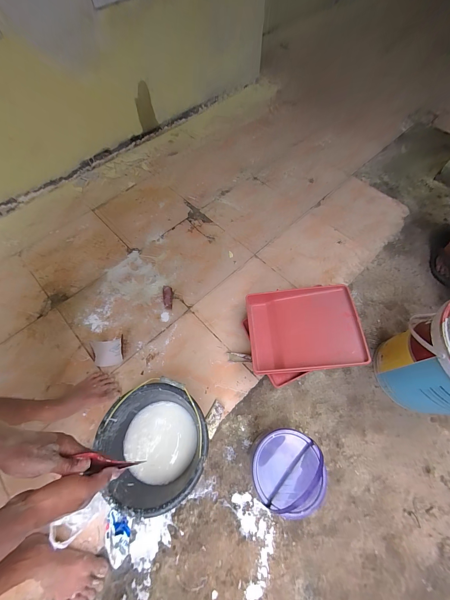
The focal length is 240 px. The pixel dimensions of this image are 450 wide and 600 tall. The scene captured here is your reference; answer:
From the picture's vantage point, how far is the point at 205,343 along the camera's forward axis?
0.951 metres

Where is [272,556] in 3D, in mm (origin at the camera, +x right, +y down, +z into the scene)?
(133, 717, 677)

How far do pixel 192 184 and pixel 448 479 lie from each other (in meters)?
1.604

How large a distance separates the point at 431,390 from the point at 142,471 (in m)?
0.862

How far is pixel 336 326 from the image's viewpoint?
81.9 cm

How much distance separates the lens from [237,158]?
1398mm

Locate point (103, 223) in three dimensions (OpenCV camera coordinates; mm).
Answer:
(-637, -398, 1268)

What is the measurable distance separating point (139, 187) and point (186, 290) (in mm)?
748

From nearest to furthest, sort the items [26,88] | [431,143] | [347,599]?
[347,599] → [26,88] → [431,143]

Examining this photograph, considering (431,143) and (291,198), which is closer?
(291,198)

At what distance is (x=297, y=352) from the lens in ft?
2.722

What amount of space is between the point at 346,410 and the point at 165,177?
4.743 ft

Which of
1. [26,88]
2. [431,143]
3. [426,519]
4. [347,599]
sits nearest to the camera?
[347,599]

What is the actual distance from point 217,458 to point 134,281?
0.775 metres

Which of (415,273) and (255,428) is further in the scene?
(415,273)

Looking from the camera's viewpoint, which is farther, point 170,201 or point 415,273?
point 170,201

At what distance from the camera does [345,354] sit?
77.3 centimetres

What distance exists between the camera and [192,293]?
1.048 metres

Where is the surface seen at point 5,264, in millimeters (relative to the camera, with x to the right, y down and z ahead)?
(-1065, -175, 1176)

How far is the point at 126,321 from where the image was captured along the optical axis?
3.292ft

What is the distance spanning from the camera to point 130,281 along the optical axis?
109.6cm

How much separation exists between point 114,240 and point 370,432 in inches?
52.85

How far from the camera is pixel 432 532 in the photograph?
0.706 m
